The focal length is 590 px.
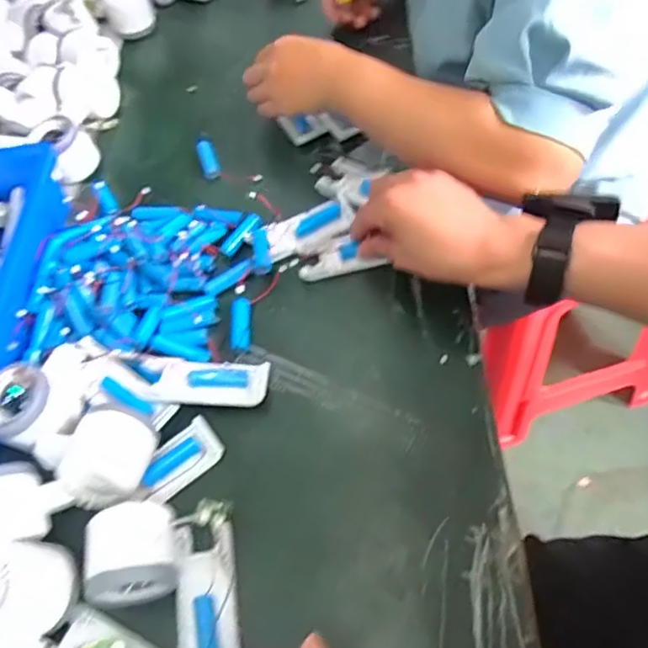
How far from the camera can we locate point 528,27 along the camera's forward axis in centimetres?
42.9

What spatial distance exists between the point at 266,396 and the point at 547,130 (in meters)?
0.308

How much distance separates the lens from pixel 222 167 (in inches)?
25.17

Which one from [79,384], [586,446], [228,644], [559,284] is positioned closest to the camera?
[228,644]

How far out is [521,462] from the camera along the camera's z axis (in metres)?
1.248

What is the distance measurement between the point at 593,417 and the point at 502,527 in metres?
0.975

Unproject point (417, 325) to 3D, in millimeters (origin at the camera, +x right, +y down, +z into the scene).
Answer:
(81, 1, 505)

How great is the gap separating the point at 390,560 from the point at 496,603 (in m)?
0.072

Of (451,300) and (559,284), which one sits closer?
(559,284)

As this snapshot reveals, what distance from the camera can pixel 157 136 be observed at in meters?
0.715

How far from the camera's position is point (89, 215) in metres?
0.611

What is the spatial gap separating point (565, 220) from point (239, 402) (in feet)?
0.942

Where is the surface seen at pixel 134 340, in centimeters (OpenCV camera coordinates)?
(-16.7, 1.4, 51.6)

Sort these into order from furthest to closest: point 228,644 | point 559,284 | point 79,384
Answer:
point 79,384, point 559,284, point 228,644

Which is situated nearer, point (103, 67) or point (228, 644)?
point (228, 644)

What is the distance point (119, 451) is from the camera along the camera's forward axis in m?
0.462

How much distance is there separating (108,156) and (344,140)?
28.4 cm

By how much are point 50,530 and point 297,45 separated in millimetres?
485

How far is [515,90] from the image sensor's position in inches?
18.05

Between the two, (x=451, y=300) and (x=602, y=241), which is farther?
(x=451, y=300)

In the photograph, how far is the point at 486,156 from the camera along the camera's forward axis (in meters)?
0.482

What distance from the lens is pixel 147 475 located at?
0.458 m

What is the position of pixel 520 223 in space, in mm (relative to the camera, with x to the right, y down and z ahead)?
(145, -74, 432)
